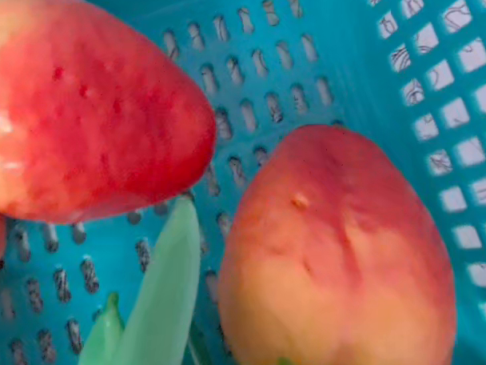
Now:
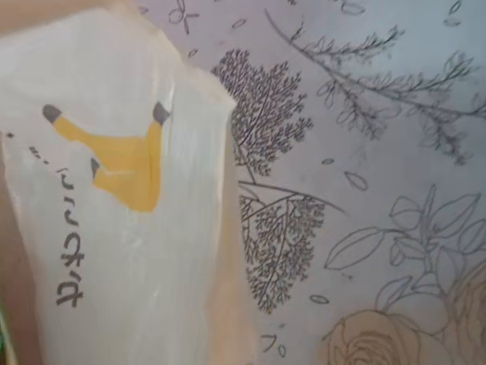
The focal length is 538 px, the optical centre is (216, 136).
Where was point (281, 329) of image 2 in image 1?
out of view
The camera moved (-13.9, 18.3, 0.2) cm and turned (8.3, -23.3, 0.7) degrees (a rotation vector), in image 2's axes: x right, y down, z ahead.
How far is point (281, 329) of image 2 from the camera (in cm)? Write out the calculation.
Match in image 1: out of view, so can't triangulate
Depth by eye ≈ 17.0 cm
